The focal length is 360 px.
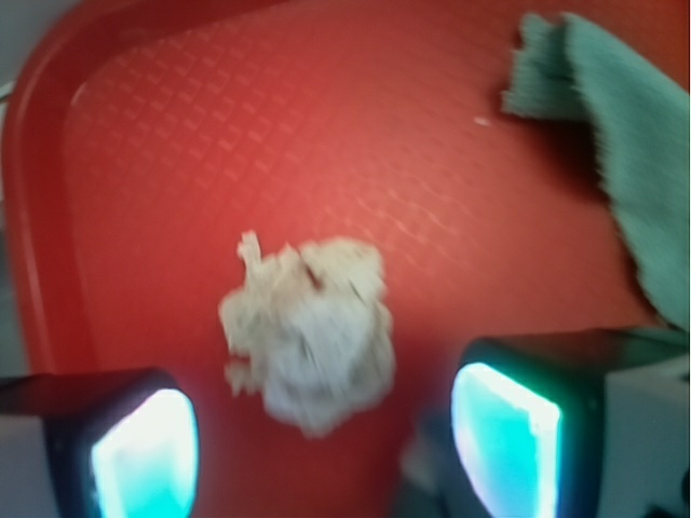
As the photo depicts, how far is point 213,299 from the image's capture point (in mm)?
124

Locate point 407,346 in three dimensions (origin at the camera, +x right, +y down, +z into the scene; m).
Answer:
(0.027, 0.028, 0.120)

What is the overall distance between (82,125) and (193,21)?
5.8 centimetres

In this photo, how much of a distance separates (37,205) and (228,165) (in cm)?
7.0

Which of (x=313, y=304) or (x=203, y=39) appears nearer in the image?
(x=313, y=304)

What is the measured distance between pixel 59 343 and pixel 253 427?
0.073 meters

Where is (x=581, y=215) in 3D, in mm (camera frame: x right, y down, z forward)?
(88, -17, 119)

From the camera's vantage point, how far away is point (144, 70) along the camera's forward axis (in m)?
0.128

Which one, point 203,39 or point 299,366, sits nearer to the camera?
point 299,366

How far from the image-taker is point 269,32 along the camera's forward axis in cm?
12.7

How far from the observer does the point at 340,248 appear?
0.099 m

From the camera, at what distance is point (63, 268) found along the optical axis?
0.123 metres

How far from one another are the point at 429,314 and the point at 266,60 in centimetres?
10.7

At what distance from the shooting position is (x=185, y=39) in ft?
0.420

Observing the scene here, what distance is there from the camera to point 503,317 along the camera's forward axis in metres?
0.119

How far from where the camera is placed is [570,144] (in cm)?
12.0

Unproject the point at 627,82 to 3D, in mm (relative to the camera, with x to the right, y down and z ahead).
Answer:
(85, -51, 91)

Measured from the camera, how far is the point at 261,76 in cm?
12.6

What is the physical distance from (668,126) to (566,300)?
0.062 m
